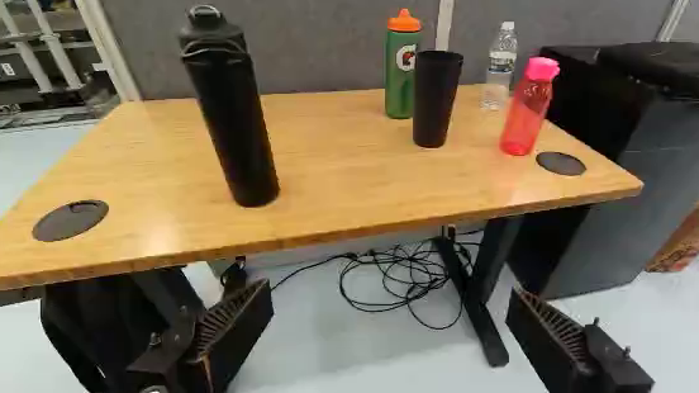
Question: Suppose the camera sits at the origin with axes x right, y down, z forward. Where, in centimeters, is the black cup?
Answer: (8.7, -26.9, 53.2)

